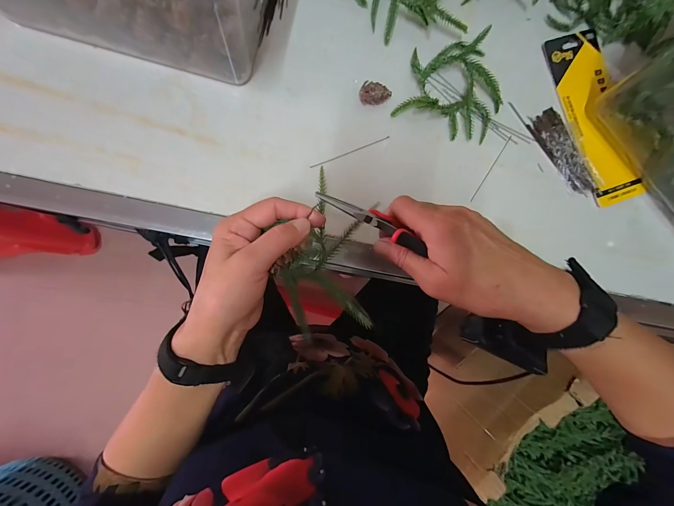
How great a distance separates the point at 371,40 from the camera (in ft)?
1.146

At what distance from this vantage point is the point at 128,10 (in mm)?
247

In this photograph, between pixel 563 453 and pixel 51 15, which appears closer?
pixel 51 15

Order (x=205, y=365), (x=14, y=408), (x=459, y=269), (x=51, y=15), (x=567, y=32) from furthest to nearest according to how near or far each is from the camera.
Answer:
1. (x=14, y=408)
2. (x=567, y=32)
3. (x=51, y=15)
4. (x=205, y=365)
5. (x=459, y=269)

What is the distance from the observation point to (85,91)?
0.311m

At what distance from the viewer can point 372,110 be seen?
1.130 feet

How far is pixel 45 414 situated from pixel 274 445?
1296mm

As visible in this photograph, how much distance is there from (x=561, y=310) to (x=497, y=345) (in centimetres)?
5.6

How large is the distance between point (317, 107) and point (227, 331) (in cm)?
26.2

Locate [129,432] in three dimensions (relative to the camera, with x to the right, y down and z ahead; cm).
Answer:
(-17.7, 15.3, 25.1)

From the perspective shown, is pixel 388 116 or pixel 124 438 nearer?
pixel 124 438

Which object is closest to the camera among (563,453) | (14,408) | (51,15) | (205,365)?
(205,365)

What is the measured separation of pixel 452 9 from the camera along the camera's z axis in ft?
1.190

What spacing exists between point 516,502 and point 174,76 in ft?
3.936

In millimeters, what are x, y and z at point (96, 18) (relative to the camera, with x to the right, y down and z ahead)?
(-212, -206, 259)

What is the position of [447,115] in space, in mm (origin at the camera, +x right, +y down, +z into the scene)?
(132, -165, 353)

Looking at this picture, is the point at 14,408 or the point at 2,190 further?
the point at 14,408

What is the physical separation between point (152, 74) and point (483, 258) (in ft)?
1.236

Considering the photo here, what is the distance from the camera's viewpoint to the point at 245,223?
0.762 ft

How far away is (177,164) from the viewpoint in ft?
1.048

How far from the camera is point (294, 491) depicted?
0.653ft

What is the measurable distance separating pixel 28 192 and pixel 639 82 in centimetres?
65.2

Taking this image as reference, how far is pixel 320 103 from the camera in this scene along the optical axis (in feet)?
1.112
